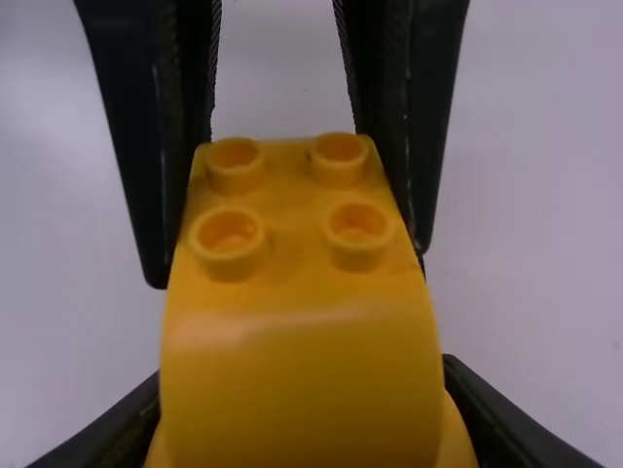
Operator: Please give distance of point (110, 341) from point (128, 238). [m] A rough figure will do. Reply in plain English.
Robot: Around 0.04 m, point to point.
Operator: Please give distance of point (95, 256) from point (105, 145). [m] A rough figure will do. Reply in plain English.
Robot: Around 0.06 m, point to point.
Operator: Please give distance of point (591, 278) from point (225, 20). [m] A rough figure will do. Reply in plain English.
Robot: Around 0.24 m, point to point.
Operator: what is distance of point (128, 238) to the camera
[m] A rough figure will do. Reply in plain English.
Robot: I'd say 0.13 m.
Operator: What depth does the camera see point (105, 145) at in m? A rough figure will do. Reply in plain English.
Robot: Estimated at 0.16 m.
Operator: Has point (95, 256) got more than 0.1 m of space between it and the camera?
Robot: Yes.
